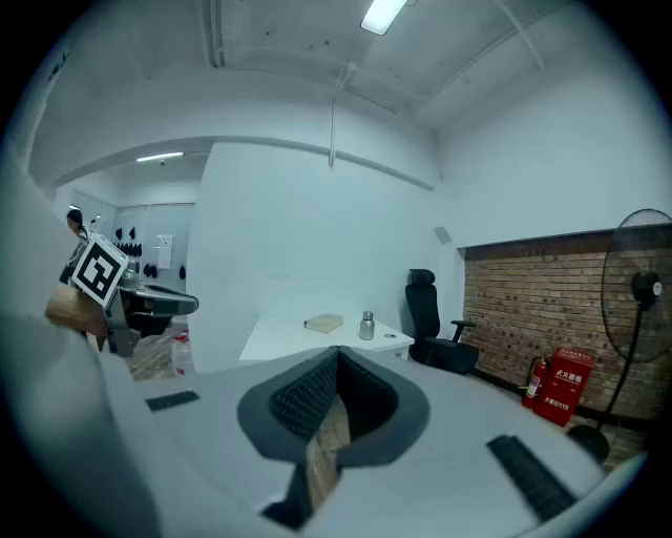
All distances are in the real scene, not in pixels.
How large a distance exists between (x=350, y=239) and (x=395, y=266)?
1.717 feet

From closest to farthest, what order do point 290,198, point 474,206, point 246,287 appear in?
point 246,287 → point 290,198 → point 474,206

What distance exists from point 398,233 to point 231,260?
148.5 cm

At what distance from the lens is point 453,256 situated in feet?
5.27

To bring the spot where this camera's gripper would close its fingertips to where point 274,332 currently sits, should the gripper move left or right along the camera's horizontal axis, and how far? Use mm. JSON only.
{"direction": "left", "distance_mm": 349}

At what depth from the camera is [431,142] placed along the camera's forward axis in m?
1.72

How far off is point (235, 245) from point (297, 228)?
485 millimetres

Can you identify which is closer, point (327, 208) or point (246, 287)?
point (246, 287)

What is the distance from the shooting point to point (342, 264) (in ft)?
4.29

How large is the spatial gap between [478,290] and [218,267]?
98.19 inches

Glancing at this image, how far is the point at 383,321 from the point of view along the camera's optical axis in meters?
1.42

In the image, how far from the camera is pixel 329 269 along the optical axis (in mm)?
1269

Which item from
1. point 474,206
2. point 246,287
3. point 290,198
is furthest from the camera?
point 474,206

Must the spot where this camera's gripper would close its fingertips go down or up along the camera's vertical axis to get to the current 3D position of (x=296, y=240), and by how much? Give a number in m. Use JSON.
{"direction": "up", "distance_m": 0.267}

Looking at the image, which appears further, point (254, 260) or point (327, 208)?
point (327, 208)

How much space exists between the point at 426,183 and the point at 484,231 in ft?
2.79

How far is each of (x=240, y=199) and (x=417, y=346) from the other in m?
1.95

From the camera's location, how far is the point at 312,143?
1.19m

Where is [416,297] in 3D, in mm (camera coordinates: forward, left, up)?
(1364, -714, -276)

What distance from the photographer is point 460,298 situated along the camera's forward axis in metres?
1.61

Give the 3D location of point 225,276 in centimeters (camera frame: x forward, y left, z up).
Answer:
(101.6, 82.6, -6.6)

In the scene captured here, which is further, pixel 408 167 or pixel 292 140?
pixel 408 167

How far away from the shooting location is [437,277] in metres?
1.69

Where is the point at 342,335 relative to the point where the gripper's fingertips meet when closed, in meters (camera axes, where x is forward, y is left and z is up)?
(0.723, -0.030, -0.318)

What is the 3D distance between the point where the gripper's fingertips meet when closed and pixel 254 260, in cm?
116.2

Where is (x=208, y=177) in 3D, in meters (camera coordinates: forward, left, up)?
(0.967, 1.052, 0.735)

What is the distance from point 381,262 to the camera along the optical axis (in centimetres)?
143.1
